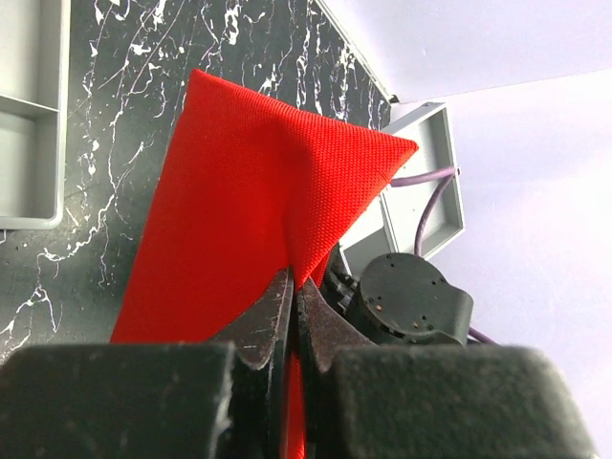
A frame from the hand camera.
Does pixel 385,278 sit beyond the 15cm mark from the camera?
yes
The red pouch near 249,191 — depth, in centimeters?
15.7cm
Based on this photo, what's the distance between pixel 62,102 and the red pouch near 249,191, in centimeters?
20.8cm
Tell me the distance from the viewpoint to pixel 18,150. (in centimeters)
27.8cm
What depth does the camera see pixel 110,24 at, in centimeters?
33.9cm
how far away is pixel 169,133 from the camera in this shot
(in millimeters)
393mm
